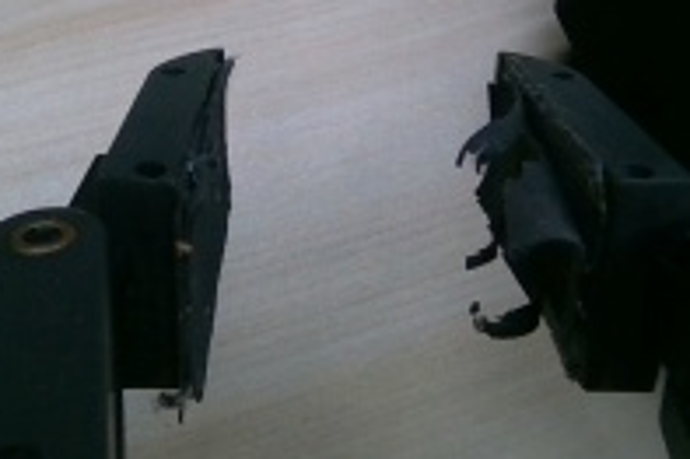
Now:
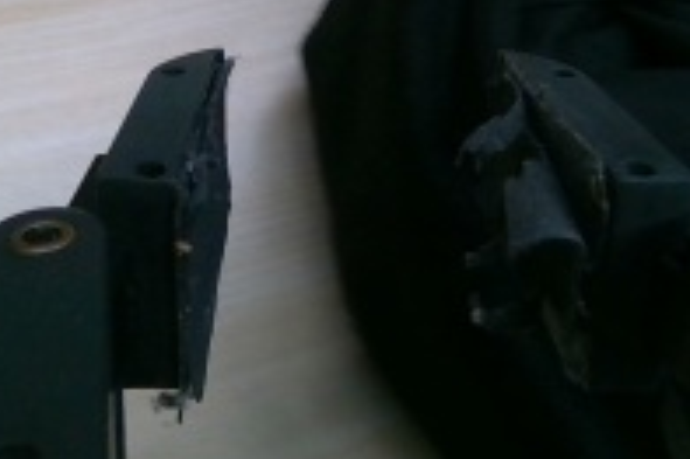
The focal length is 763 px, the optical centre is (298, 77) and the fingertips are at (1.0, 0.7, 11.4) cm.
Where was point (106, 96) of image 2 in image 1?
[342, 70]
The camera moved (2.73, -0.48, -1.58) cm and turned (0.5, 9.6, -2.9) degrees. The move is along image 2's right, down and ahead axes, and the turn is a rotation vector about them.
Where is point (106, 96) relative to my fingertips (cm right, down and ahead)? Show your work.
In image 1: (342, 70)
Lens distortion: small
Corrected for the turn = (342, 70) rotated by (-0.5, -9.6, 2.9) degrees = (214, 76)
Disparity in x = 214 - 106 = 108 px
Pixels from centre = 214 - 298 = -84 px
Depth = (focal length * move right - pixels from centre * move ahead) / disparity = (763 * 2.73 - (-84) * (-1.58)) / 108 = (2082.99 - 132.72) / 108 = 1950.27 / 108 = 18.1 cm
Right of the camera = (x - centre x) * depth / focal length = (106 - 298) * 18.1 / 763 = -4.6 cm
Down from the camera = (y - centre y) * depth / focal length = (96 - 77) * 18.1 / 763 = 0.5 cm
From the fingertips = (right, down, depth) - fingertips = (-4.6, 0.5, 18.1) - (1.0, 0.7, 11.4) = (-5.6, -0.2, 6.7) cm
Between the fingers? no
